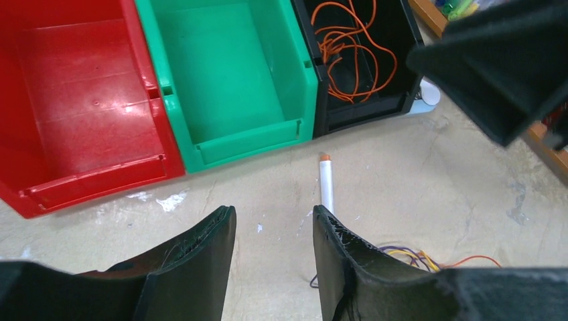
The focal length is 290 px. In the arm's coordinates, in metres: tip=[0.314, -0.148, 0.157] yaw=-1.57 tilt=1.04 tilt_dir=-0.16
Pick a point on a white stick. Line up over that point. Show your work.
White stick: at (326, 177)
Where the gripper would land: (241, 214)
Offset right in the picture ≈ 0.087 m
Offset up in the picture ≈ 0.039 m
Picture right, in the arm's axes = (cos(yaw), sin(yaw)) = (cos(-1.57), sin(-1.57)) = (0.001, -1.000)
Picture up, in the arm's axes = (-sin(yaw), cos(yaw)) = (1.000, 0.001)
Move = offset right · picture right + offset up · picture up = 0.087 · (0.001, -1.000) + 0.039 · (1.000, 0.001) = (0.039, -0.087) m
Goal = tip + move = (0.314, -0.148) + (0.039, -0.087) = (0.353, -0.235) m
Distance to move = √(0.039² + (-0.087)²) = 0.095 m
Lined up before the move (within 0.02 m)? 0.095 ≥ 0.02, so no
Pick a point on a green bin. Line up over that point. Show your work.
Green bin: at (235, 71)
Where the gripper would land: (241, 214)
Offset right in the picture ≈ -0.012 m
Offset up in the picture ≈ 0.148 m
Picture right, in the arm's axes = (cos(yaw), sin(yaw)) = (cos(-1.57), sin(-1.57)) = (0.001, -1.000)
Picture up, in the arm's axes = (-sin(yaw), cos(yaw)) = (1.000, 0.001)
Move = offset right · picture right + offset up · picture up = -0.012 · (0.001, -1.000) + 0.148 · (1.000, 0.001) = (0.148, 0.012) m
Goal = tip + move = (0.314, -0.148) + (0.148, 0.012) = (0.462, -0.136) m
Distance to move = √(0.148² + 0.012²) = 0.148 m
Lined up before the move (within 0.02 m)? 0.148 ≥ 0.02, so no
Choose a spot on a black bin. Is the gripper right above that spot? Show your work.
Black bin: at (393, 29)
Where the gripper would land: (241, 214)
Offset right in the picture ≈ 0.140 m
Offset up in the picture ≈ 0.186 m
Picture right, in the arm's axes = (cos(yaw), sin(yaw)) = (cos(-1.57), sin(-1.57)) = (0.001, -1.000)
Picture up, in the arm's axes = (-sin(yaw), cos(yaw)) = (1.000, 0.001)
Move = offset right · picture right + offset up · picture up = 0.140 · (0.001, -1.000) + 0.186 · (1.000, 0.001) = (0.186, -0.140) m
Goal = tip + move = (0.314, -0.148) + (0.186, -0.140) = (0.500, -0.288) m
Distance to move = √(0.186² + (-0.140)²) = 0.233 m
Lined up (within 0.02 m)? 0.233 ≥ 0.02, so no
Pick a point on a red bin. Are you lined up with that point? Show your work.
Red bin: at (89, 147)
Where the gripper would land: (241, 214)
Offset right in the picture ≈ -0.138 m
Offset up in the picture ≈ 0.059 m
Picture right, in the arm's axes = (cos(yaw), sin(yaw)) = (cos(-1.57), sin(-1.57)) = (0.001, -1.000)
Picture up, in the arm's axes = (-sin(yaw), cos(yaw)) = (1.000, 0.001)
Move = offset right · picture right + offset up · picture up = -0.138 · (0.001, -1.000) + 0.059 · (1.000, 0.001) = (0.059, 0.138) m
Goal = tip + move = (0.314, -0.148) + (0.059, 0.138) = (0.373, -0.010) m
Distance to move = √(0.059² + 0.138²) = 0.150 m
Lined up (within 0.02 m)? 0.150 ≥ 0.02, so no
